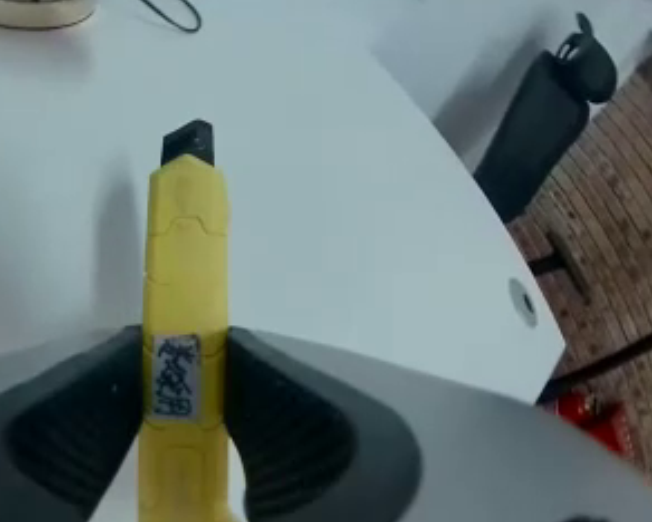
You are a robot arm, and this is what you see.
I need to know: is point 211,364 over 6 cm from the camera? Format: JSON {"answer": true}
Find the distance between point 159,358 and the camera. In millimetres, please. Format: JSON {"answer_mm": 98}
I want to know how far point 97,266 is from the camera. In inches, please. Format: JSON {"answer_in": 6.1}
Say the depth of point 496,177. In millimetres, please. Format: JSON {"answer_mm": 1052}
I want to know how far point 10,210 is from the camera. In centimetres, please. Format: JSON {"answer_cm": 12.7}
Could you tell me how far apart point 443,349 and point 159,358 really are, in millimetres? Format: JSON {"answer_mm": 270}
